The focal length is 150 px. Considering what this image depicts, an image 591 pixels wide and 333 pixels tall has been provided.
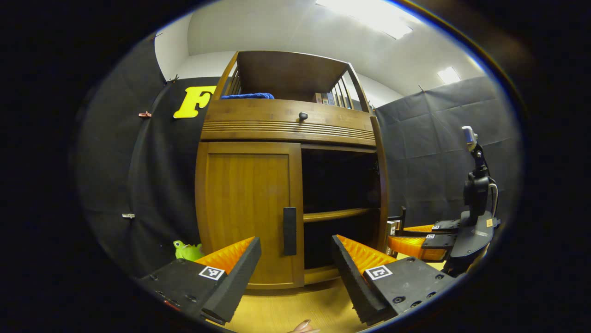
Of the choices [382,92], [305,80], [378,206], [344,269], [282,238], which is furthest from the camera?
[382,92]

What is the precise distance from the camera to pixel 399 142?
1008 mm

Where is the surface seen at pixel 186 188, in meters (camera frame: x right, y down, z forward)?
(-0.602, 0.122, 0.664)

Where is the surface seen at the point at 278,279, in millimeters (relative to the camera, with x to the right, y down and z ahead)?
(-47, 378, 327)

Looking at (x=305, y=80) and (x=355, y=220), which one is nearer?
(x=355, y=220)

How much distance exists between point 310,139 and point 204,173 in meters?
0.30

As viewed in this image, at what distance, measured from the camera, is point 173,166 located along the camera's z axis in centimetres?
64.9

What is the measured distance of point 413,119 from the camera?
2.839 ft

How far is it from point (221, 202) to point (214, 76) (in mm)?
1207

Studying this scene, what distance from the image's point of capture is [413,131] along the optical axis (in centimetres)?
87.6

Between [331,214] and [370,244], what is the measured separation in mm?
245

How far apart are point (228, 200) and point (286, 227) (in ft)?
0.53

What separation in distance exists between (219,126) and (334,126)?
334 millimetres

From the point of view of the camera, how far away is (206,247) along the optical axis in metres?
0.30

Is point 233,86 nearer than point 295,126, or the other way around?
point 295,126

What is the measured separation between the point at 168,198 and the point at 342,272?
92.9 centimetres

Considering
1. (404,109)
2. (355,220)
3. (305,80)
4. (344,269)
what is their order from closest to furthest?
(344,269) → (355,220) → (305,80) → (404,109)

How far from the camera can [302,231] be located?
0.36m

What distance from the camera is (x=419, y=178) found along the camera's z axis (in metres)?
0.82

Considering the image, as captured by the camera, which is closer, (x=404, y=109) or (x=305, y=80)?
(x=305, y=80)

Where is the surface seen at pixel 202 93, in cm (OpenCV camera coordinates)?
(-65.5, -61.8, 78.6)

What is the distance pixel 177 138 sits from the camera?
0.68 m

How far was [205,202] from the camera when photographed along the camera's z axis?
0.32 metres
